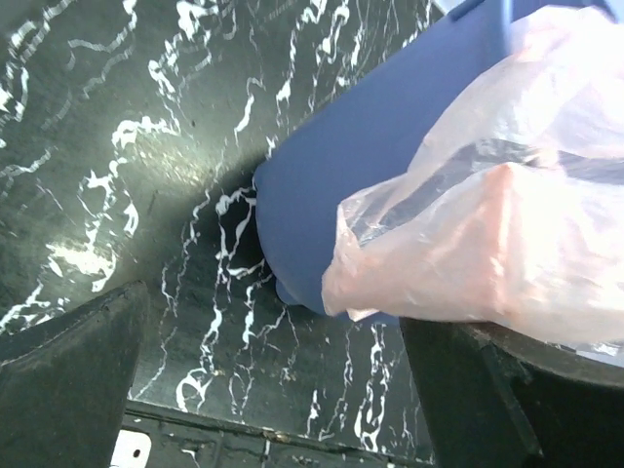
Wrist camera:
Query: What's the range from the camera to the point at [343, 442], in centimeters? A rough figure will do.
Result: 44 cm.
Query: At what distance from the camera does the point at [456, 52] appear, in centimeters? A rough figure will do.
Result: 23 cm.
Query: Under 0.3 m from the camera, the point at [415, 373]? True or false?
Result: True.
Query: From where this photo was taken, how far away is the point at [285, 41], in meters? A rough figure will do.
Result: 0.49 m.
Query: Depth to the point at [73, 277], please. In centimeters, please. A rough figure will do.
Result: 31 cm.
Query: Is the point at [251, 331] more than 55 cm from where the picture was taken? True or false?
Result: False.
